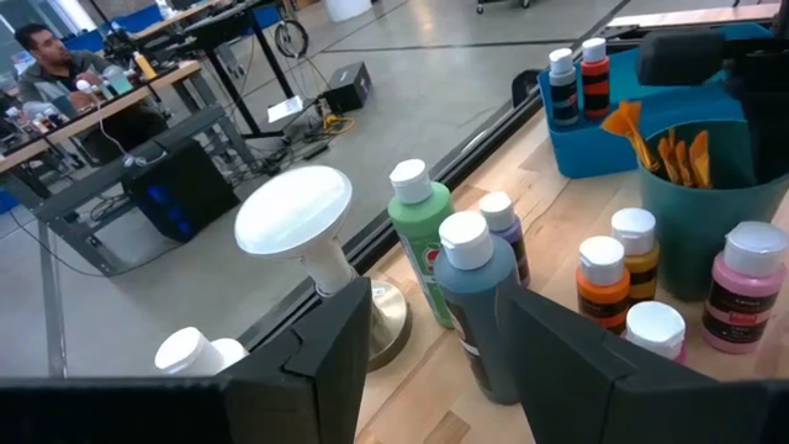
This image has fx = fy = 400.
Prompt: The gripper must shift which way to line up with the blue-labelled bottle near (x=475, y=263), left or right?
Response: Right

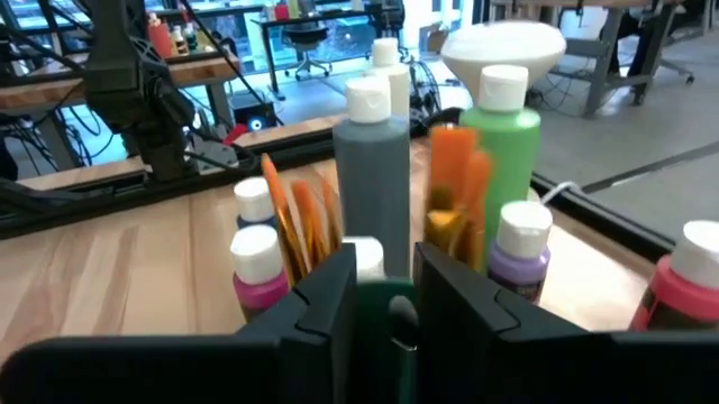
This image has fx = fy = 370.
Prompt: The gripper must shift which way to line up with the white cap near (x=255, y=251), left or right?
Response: Left

